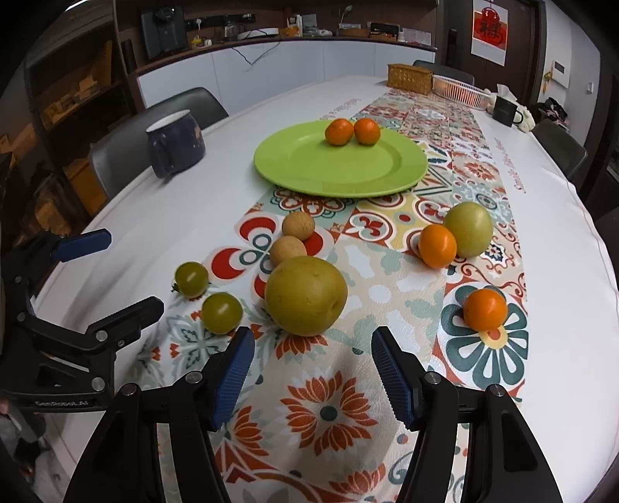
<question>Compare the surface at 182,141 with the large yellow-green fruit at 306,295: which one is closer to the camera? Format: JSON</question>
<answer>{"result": "large yellow-green fruit at 306,295"}</answer>
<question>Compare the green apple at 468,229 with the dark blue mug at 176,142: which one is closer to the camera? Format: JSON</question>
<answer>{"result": "green apple"}</answer>
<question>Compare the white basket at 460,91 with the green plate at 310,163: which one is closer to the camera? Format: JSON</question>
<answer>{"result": "green plate"}</answer>
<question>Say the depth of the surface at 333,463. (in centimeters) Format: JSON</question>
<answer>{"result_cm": 10.4}</answer>
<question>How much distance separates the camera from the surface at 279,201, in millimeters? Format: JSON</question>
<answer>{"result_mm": 243}</answer>
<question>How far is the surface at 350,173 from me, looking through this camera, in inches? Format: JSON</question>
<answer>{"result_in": 10.3}</answer>
